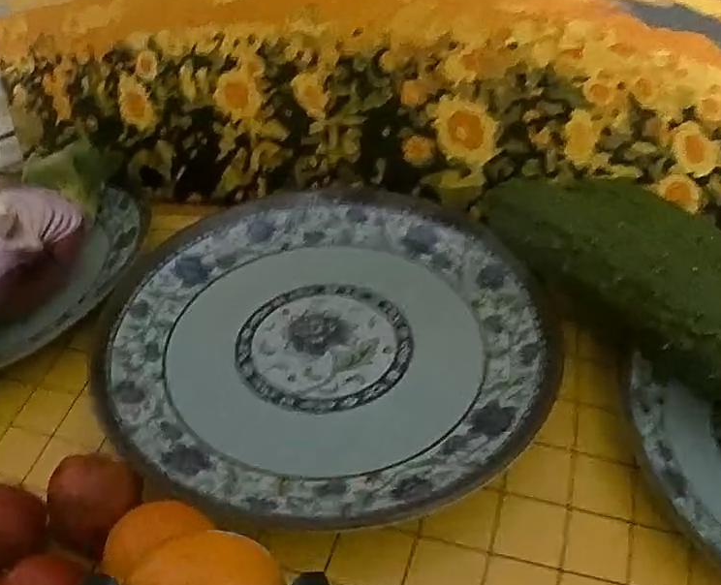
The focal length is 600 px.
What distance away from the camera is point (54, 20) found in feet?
0.922

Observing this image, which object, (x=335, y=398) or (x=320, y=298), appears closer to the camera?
(x=335, y=398)

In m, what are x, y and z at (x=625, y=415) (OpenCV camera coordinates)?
(0.094, 0.036, 0.190)

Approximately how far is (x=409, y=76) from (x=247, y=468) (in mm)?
182

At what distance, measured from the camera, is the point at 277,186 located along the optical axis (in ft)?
1.016

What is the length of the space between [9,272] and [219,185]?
130 millimetres

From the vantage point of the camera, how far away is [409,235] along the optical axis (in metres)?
0.273

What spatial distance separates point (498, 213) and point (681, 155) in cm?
9.7

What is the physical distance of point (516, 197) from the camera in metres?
0.222

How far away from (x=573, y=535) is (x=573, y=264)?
0.090 metres

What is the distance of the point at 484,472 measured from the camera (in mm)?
168

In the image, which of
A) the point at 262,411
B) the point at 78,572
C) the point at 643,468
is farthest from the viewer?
the point at 262,411

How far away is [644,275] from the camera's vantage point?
18.9cm

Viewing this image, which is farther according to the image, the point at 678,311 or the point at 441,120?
the point at 441,120

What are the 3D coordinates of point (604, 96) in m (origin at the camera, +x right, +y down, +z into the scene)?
(0.107, -0.088, 0.234)

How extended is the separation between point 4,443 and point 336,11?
0.768 feet

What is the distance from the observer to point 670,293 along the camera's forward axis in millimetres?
184

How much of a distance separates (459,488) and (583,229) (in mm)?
103

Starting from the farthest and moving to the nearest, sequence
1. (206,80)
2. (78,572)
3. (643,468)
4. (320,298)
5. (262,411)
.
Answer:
1. (206,80)
2. (320,298)
3. (262,411)
4. (643,468)
5. (78,572)

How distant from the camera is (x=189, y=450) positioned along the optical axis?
18.6 centimetres

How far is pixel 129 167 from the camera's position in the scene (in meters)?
0.328

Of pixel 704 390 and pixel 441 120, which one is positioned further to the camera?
pixel 441 120

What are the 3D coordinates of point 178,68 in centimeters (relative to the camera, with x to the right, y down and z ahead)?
(-8.5, -12.0, 28.5)
